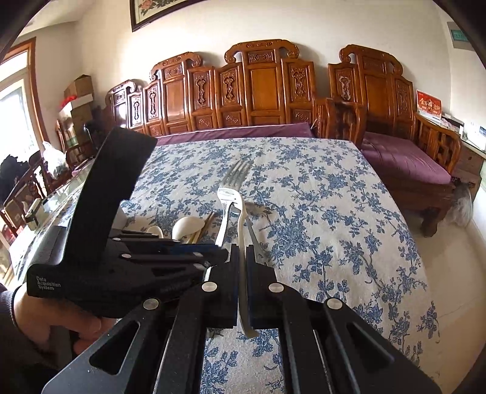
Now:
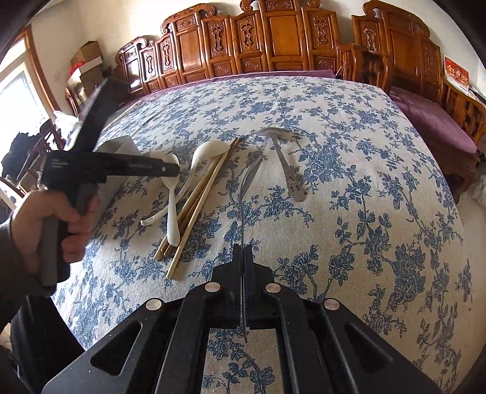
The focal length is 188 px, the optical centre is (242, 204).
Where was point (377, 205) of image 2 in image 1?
[336, 274]
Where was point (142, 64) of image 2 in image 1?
[129, 109]
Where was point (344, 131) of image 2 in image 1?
[312, 201]
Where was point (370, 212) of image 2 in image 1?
[330, 280]
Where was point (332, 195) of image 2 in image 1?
[295, 269]
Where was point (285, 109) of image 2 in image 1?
[259, 179]
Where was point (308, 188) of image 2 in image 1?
[274, 264]
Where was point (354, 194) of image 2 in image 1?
[315, 266]
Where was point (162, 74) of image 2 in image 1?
[147, 122]
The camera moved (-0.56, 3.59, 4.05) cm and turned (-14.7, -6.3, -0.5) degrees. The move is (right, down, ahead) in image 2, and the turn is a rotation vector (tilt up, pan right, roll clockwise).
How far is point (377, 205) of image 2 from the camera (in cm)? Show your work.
Match in image 1: (336, 274)
Lens distortion: too large to triangulate
Estimated depth: about 16.9 cm
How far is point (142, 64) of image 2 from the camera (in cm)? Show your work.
Match in image 1: (129, 109)
Lens distortion: too large to triangulate
Estimated depth: about 116.3 cm
